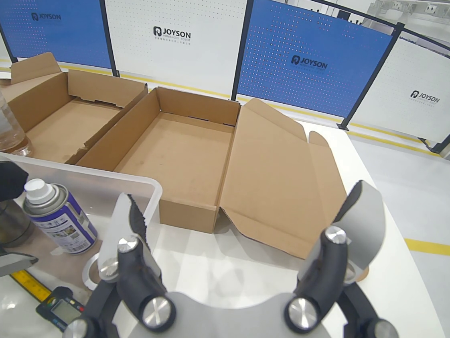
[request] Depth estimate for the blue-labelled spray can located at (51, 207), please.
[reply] 18.2 cm.
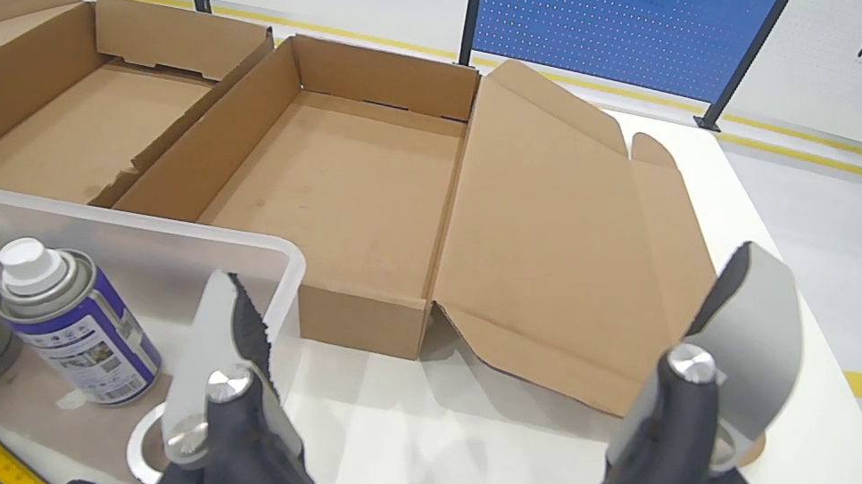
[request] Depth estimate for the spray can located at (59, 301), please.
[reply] 18.2 cm.
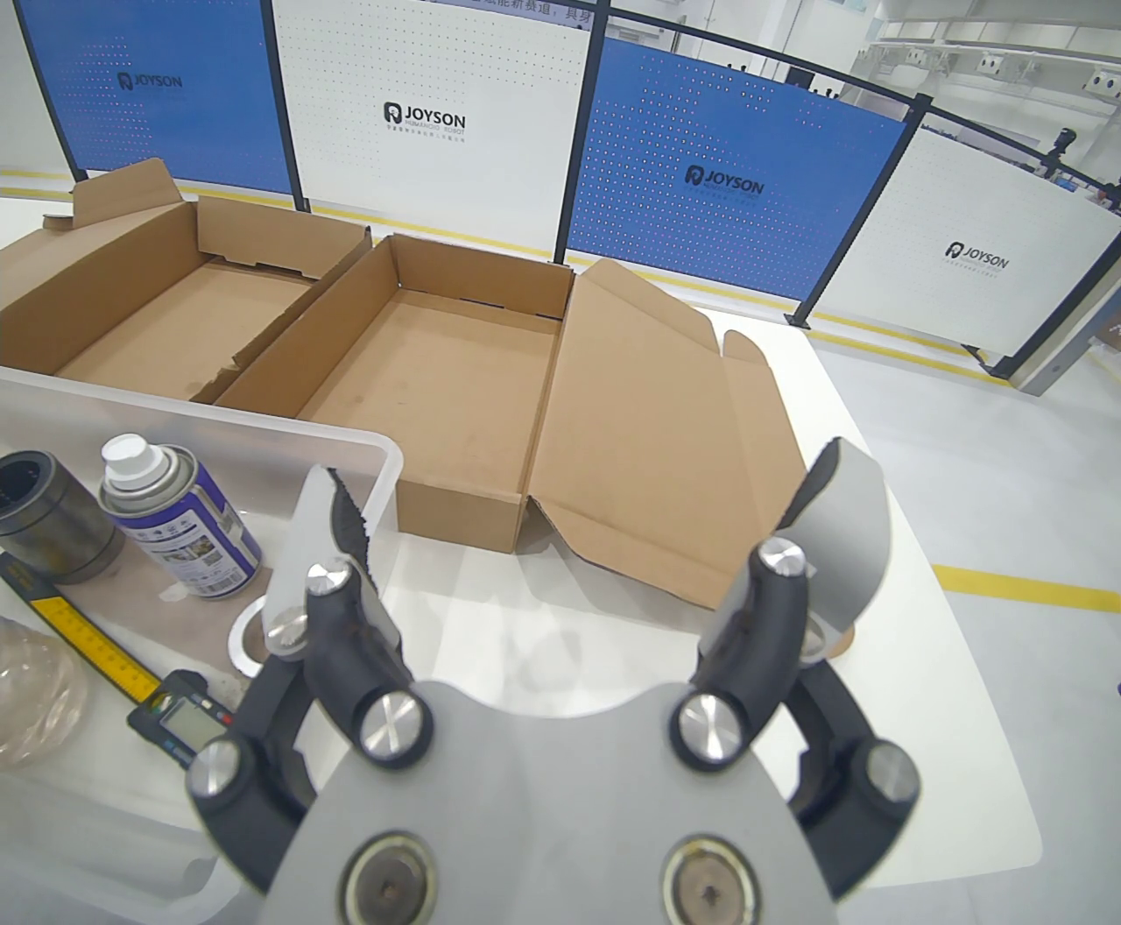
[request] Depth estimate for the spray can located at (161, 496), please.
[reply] 18.2 cm.
